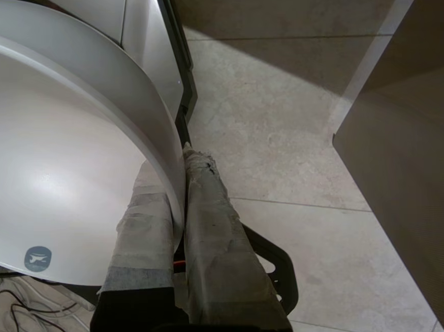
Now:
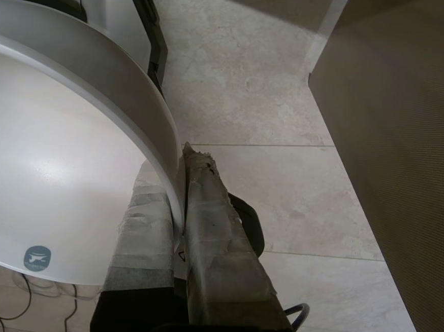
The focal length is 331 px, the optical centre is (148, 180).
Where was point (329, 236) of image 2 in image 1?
[348, 307]
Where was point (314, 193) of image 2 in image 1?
[333, 258]
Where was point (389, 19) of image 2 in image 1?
[423, 82]
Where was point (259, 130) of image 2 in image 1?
[278, 186]
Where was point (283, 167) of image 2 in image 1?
[301, 227]
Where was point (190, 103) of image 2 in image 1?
[211, 153]
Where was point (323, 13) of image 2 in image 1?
[349, 78]
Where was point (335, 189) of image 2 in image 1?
[355, 256]
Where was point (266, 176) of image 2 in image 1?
[283, 235]
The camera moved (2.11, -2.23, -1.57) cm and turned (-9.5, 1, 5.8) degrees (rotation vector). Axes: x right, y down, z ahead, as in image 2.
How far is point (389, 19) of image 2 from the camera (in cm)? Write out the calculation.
Match in image 1: (423, 82)
Lens distortion: small
With the camera's turn undone = (423, 82) rotated by (9.5, -1, -5.8) degrees = (418, -9)
Parallax in x = 418 - 389 = 29 px
Pixels from centre = 418 - 148 = 270 px
Depth = (focal length · move right - pixels from centre · move ahead) / parallax = (331 · 2.11 - 270 · (-1.57)) / 29 = (698.41 - (-423.9)) / 29 = 1122.31 / 29 = 38.7 cm
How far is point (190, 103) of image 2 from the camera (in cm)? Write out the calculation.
Match in image 1: (211, 153)
Lens distortion: small
With the camera's turn undone = (211, 153) rotated by (9.5, -1, -5.8) degrees = (201, 91)
Parallax in y = 91 - 103 = -12 px
Pixels from centre = 91 - 180 = -89 px
Depth = (focal length · move down - pixels from centre · move ahead) / parallax = (331 · (-2.23) - (-89) · (-1.57)) / (-12) = (-738.13 - 139.73) / (-12) = -877.86 / (-12) = 73.2 cm
